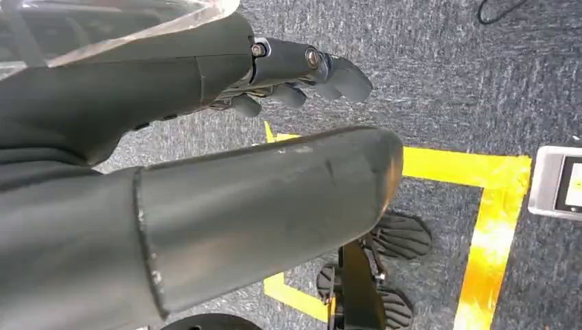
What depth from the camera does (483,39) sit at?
50.4 cm

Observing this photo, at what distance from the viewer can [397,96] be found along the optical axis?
0.59m

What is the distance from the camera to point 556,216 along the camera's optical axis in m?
0.50

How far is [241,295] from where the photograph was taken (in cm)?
97.1

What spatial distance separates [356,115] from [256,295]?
649mm

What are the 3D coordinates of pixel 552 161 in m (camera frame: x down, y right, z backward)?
(-0.009, 0.427, -0.485)

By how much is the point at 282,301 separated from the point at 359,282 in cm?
54.0

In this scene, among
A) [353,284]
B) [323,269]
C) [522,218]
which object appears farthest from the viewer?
[323,269]

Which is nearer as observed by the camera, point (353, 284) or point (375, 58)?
point (353, 284)

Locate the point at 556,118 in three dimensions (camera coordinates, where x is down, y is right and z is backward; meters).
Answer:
(-0.078, 0.425, -0.474)

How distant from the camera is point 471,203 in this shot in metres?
0.56

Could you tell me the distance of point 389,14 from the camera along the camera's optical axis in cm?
57.4

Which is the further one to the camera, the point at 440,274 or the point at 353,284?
the point at 440,274

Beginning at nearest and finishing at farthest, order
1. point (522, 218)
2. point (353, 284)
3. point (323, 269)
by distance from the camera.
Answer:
point (353, 284)
point (522, 218)
point (323, 269)

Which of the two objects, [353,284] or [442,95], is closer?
[353,284]

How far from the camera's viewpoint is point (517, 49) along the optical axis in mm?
482

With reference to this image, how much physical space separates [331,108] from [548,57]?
38.7 centimetres

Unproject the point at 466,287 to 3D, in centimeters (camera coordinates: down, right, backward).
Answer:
(24.5, 34.6, -59.2)

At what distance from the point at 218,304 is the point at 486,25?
3.568ft

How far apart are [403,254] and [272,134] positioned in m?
0.43

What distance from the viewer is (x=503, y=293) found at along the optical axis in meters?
0.56

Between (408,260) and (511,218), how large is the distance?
0.708ft

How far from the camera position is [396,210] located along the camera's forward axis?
2.095ft
